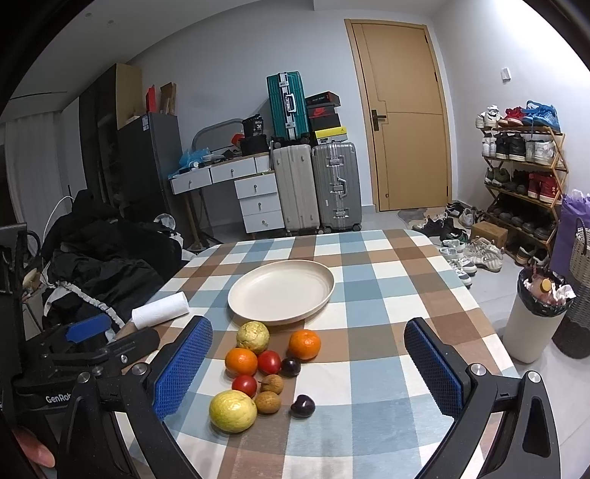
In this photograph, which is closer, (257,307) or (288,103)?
(257,307)

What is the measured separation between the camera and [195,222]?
89.84 inches

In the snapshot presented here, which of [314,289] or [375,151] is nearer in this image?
[314,289]

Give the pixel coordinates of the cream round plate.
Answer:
[320,297]

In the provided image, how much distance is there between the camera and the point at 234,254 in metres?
0.67

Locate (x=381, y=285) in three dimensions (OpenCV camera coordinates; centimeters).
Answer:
(15.9, 8.3, 40.4)

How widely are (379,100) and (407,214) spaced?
120.4 centimetres

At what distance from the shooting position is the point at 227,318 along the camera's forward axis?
39.0 cm

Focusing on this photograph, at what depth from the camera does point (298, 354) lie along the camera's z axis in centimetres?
26.8

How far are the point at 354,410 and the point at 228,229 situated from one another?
2385mm

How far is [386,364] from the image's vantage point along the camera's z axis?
0.793 ft

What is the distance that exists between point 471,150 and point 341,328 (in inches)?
94.07

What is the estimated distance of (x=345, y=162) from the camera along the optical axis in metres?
1.71

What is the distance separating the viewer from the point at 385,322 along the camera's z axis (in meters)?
0.31

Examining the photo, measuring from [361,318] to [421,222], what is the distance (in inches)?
74.11

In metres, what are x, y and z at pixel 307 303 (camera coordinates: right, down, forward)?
(0.021, 0.110, 0.388)

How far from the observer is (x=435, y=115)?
1.89 meters

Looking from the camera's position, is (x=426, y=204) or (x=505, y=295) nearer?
(x=505, y=295)
